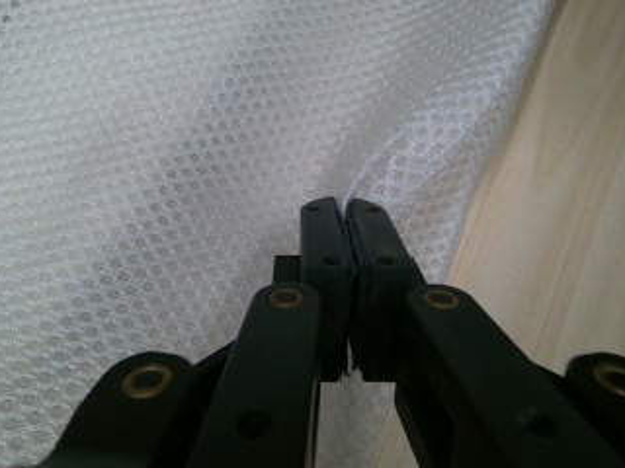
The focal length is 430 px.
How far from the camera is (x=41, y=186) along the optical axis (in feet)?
0.394

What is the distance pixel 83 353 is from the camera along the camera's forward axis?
9.7cm

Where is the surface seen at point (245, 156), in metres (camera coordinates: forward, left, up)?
(0.116, 0.018, 0.021)

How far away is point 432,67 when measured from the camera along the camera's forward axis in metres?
0.119

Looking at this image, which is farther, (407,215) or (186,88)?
(186,88)

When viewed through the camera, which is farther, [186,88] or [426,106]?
[186,88]

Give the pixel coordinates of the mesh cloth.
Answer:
(139, 176)

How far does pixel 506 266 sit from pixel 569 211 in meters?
0.029

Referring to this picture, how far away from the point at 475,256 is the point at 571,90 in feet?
0.234

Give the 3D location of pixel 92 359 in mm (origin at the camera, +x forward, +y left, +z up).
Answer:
(97, 51, -29)

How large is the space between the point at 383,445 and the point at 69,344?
76 millimetres

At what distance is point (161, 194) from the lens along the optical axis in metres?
0.123

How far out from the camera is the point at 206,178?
0.113 meters

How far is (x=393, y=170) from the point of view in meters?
0.104

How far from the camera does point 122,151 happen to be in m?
0.125

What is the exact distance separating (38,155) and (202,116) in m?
0.049

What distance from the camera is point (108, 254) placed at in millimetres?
118
